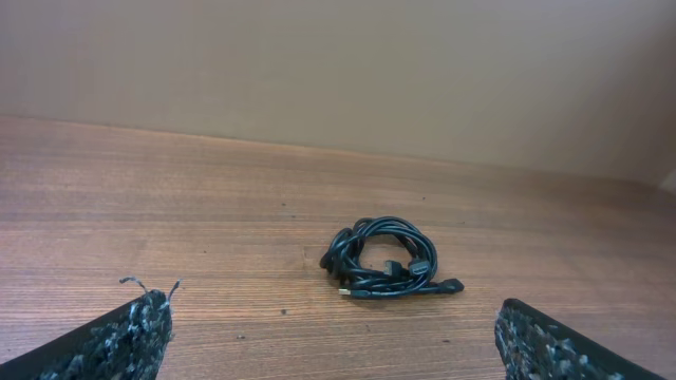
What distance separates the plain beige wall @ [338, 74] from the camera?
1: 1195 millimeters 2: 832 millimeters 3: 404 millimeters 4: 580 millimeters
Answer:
4
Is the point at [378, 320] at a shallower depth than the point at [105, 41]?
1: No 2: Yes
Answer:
2
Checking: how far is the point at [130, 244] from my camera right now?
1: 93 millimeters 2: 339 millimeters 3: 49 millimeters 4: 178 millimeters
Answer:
2
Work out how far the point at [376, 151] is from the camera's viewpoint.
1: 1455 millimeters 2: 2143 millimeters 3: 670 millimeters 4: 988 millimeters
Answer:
3
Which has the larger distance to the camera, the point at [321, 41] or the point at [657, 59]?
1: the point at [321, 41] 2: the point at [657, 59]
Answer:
2
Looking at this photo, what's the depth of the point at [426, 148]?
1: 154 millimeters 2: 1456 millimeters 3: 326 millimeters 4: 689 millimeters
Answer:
4
